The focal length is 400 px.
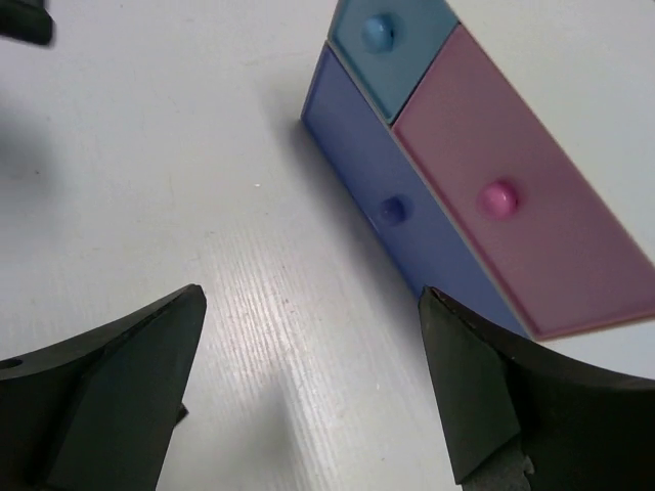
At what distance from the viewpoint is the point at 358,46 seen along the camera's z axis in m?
0.24

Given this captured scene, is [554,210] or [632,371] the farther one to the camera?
[632,371]

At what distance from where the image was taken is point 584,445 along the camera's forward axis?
57mm

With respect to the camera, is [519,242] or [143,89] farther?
[143,89]

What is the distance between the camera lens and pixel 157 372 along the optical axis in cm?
11.0

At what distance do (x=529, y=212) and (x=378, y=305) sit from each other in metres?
0.13

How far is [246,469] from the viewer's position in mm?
227

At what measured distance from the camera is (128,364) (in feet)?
0.31

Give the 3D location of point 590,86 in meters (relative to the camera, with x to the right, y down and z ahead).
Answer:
(0.124, -0.078, 0.187)

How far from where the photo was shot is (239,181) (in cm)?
29.6

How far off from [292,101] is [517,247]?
0.733 ft

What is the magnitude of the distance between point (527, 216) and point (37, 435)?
7.81 inches

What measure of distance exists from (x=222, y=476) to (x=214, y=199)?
175mm

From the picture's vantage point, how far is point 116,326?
0.10 metres

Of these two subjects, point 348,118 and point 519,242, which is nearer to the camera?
point 519,242

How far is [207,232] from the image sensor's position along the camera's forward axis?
27.3 cm

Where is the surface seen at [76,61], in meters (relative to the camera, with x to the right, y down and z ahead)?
(-0.187, -0.141, 0.294)

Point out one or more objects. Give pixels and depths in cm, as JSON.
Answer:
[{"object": "blue drawer", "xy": [393, 209], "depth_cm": 27.1}, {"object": "pink drawer", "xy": [512, 215], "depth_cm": 20.0}]
